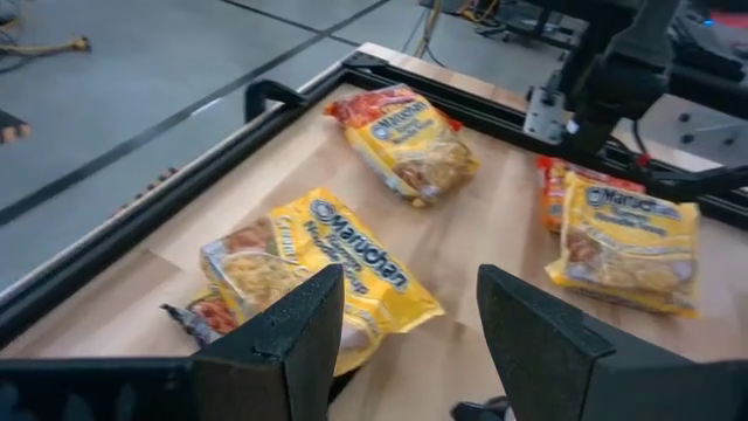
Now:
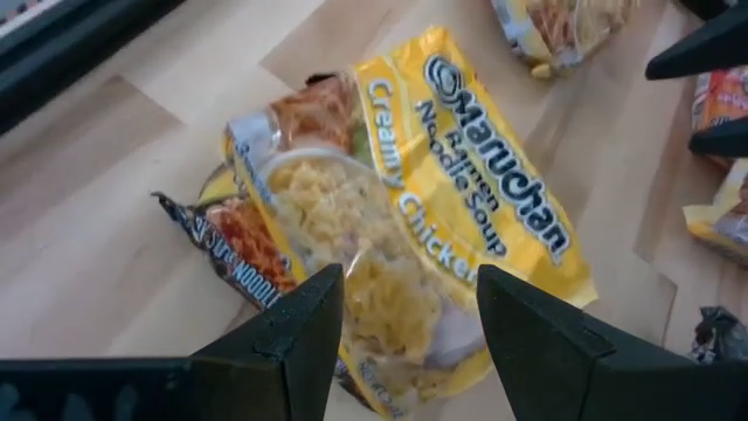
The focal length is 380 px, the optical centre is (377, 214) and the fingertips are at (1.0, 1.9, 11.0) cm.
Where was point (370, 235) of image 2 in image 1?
[277, 287]
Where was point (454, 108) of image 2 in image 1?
[330, 223]
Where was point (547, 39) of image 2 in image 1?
[410, 183]
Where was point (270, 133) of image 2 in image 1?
[223, 247]
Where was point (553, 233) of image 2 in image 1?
[397, 277]
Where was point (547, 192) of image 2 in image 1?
[392, 256]
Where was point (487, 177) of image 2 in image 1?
[354, 254]
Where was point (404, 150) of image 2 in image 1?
[298, 246]
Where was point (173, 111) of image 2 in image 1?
[177, 264]
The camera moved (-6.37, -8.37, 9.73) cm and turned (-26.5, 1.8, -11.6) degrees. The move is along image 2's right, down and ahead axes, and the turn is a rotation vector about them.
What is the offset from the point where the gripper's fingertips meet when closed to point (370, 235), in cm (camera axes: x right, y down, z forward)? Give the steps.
Match in image 1: (277, 287)
Lens distortion: small
Corrected for the turn = (277, 287) rotated by (26.5, -1.8, 11.6) degrees = (266, 84)
Shift in y = 84 - 235 = -151 px
Pixels from centre = 84 - 214 = -130 px
Depth = (focal length · move down - pixels from centre · move ahead) / shift = (380 · (-8.37) - (-130) · 9.73) / (-151) = (-3180.6 - (-1264.9)) / (-151) = -1915.7 / (-151) = 12.7 cm
Right of the camera = (x - centre x) · depth / focal length = (370 - 377) · 12.7 / 380 = -0.2 cm
Down from the camera = (y - centre y) · depth / focal length = (235 - 214) · 12.7 / 380 = 0.7 cm
From the fingertips = (right, down, depth) - fingertips = (-0.2, 0.7, 12.7) - (1.0, 1.9, 11.0) = (-1.2, -1.2, 1.7) cm
Between the fingers? no
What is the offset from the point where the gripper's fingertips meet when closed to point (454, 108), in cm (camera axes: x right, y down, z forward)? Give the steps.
Match in image 1: (330, 223)
Lens distortion: small
Corrected for the turn = (330, 223) rotated by (26.5, -1.8, 11.6) degrees = (330, 24)
Shift in x = 330 - 454 = -124 px
Pixels from centre = 330 - 377 = -47 px
Depth = (focal length · move right - pixels from centre · move ahead) / shift = (380 · (-6.37) - (-47) · 9.73) / (-124) = (-2420.6 - (-457.31)) / (-124) = -1963.29 / (-124) = 15.8 cm
Right of the camera = (x - centre x) · depth / focal length = (454 - 377) · 15.8 / 380 = 3.2 cm
Down from the camera = (y - centre y) · depth / focal length = (108 - 214) · 15.8 / 380 = -4.4 cm
From the fingertips = (right, down, depth) - fingertips = (3.2, -4.4, 15.8) - (1.0, 1.9, 11.0) = (2.2, -6.3, 4.8) cm
Between the fingers? no
